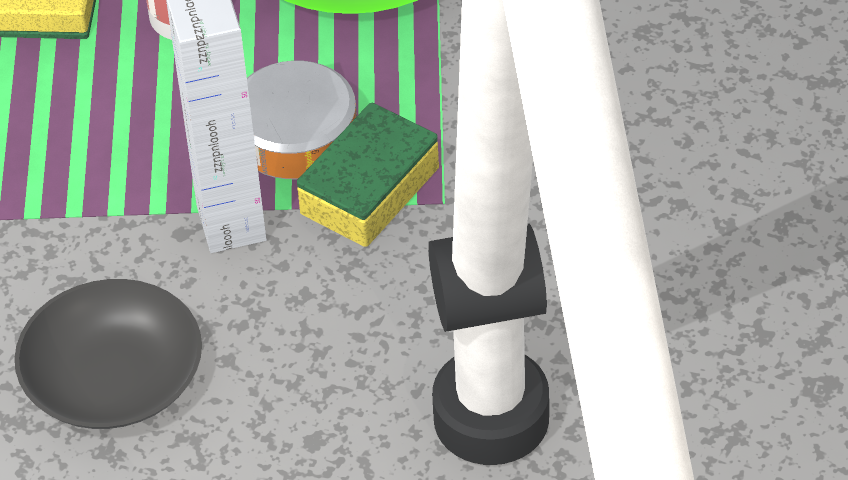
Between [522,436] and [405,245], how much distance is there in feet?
0.636

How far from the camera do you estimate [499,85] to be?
1.460 metres

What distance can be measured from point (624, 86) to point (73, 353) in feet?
1.409

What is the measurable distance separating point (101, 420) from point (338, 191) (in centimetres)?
22.2

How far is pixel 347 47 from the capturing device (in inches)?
79.70

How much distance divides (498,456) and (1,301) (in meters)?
0.354

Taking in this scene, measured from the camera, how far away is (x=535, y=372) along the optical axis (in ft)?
5.874

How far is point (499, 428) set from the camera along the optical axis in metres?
1.764

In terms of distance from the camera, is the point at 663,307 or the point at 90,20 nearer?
the point at 663,307

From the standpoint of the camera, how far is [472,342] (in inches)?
67.66

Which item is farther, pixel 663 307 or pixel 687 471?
pixel 663 307

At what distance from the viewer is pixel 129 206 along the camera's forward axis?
1.936m

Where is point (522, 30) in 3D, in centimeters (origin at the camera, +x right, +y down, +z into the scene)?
(4.3, -9.2, 126.3)

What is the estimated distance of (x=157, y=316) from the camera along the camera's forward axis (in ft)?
6.097

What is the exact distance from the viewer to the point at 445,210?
1.925 m

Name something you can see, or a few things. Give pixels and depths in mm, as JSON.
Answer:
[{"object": "box", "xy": [217, 121], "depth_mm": 1813}, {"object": "sponge", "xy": [368, 174], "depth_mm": 1901}]

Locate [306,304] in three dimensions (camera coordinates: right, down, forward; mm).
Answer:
(-77, 42, 1877)

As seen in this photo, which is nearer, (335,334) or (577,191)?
(577,191)
